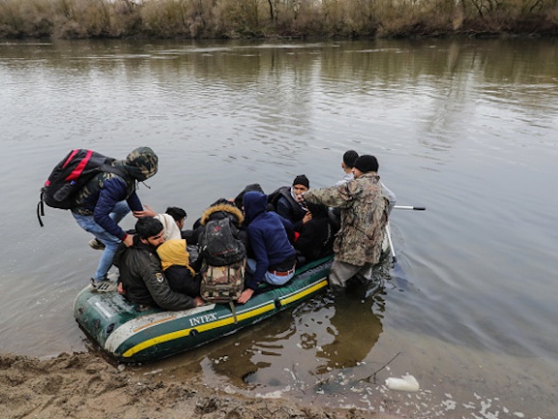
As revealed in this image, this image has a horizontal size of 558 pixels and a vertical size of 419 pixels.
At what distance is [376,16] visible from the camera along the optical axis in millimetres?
47637

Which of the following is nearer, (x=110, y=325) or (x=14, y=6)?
(x=110, y=325)

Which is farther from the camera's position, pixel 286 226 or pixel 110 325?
pixel 286 226

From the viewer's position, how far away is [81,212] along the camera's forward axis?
471 centimetres

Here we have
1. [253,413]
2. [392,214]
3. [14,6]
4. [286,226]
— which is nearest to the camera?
[253,413]

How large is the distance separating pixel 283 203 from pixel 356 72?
20.7 m

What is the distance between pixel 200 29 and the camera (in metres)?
52.1

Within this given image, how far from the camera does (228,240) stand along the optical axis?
4490 mm

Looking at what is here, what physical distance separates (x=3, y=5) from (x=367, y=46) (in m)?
46.0

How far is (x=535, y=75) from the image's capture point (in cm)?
2107

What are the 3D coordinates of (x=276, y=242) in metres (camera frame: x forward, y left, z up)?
(4.92, 0.03, -0.37)

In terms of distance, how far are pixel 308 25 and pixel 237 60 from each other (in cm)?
2383

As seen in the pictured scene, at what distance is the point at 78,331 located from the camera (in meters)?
4.88

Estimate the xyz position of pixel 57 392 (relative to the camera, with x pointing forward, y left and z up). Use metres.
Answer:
(3.66, 1.84, -1.52)

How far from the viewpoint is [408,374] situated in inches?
172

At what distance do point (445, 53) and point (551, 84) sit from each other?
14053 millimetres

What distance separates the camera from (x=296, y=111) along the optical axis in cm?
1558

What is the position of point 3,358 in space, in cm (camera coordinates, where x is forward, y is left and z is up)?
(412, 257, -139)

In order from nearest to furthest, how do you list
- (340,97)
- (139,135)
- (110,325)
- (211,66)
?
(110,325)
(139,135)
(340,97)
(211,66)

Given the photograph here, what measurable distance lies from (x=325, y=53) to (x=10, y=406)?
3393 centimetres

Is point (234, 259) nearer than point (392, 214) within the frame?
Yes

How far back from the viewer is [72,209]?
476cm

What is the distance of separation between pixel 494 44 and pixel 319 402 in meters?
41.1
